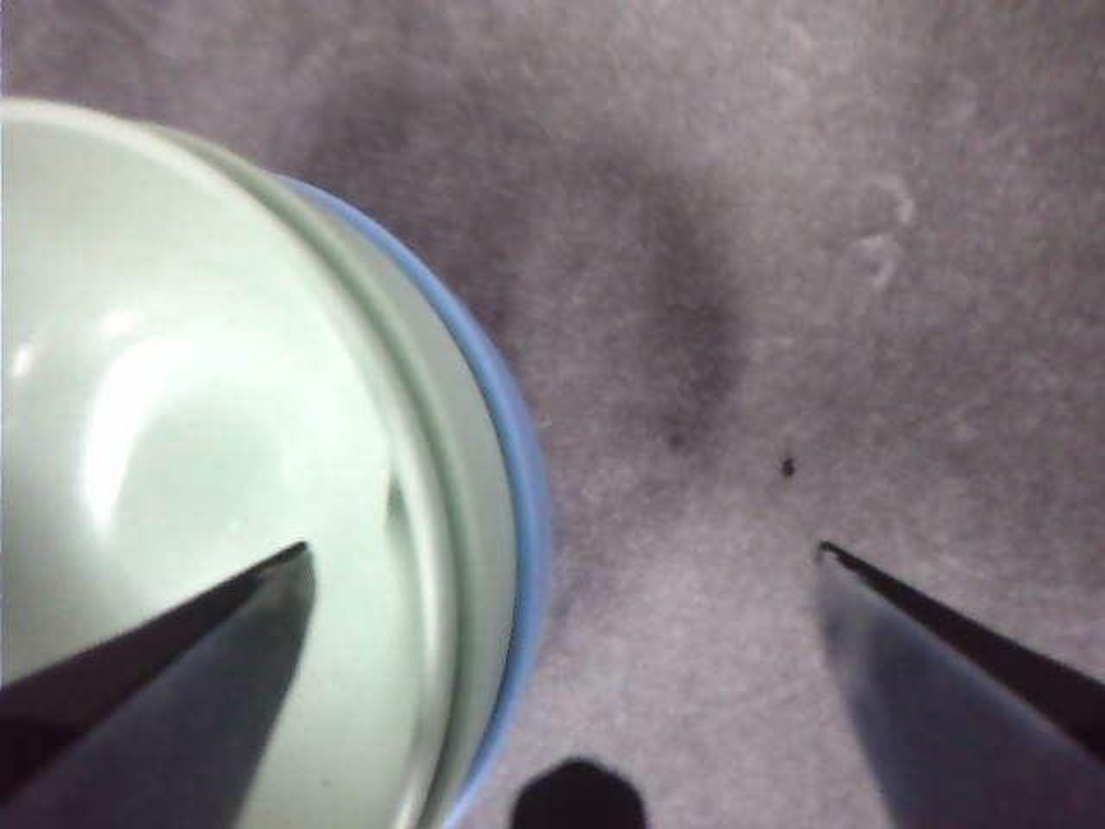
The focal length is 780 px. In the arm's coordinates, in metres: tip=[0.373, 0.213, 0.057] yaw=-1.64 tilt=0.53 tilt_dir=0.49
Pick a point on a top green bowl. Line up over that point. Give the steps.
Top green bowl: at (190, 396)
Spot straight below the gripper: (565, 562)
Gap right in the picture: about -0.087 m
Gap up in the picture: about 0.031 m
Picture right, in the arm's axes = (cos(yaw), sin(yaw)) = (cos(-1.64), sin(-1.64)) = (-0.069, -0.998)
Picture up, in the arm's axes = (-sin(yaw), cos(yaw)) = (0.998, -0.069)
Move = gap right * picture right + gap up * picture up = -0.087 * (-0.069, -0.998) + 0.031 * (0.998, -0.069) = (0.037, 0.085) m
New position = tip + move = (0.373, 0.213) + (0.037, 0.085) = (0.410, 0.298) m
Length of the move = sqrt(0.037^2 + 0.085^2) = 0.093 m
Lined up to begin with (within 0.02 m)? 0.093 >= 0.02, so no
